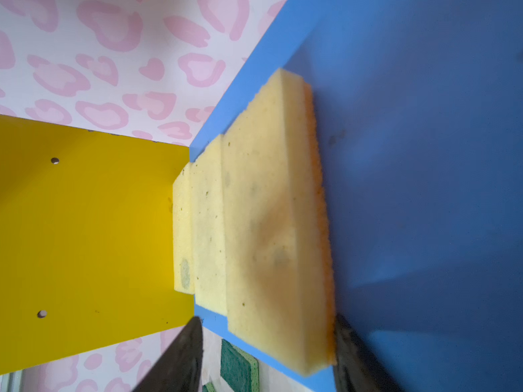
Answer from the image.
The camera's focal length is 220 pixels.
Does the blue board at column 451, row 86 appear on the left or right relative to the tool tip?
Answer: Right
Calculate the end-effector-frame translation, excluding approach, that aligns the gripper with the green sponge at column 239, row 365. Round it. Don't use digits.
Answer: Two inches left and fourteen inches down
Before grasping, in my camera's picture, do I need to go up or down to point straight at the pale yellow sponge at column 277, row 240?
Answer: Up
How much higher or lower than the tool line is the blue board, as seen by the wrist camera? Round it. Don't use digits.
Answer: Three inches up
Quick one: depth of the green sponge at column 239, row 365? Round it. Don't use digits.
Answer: Sixteen inches
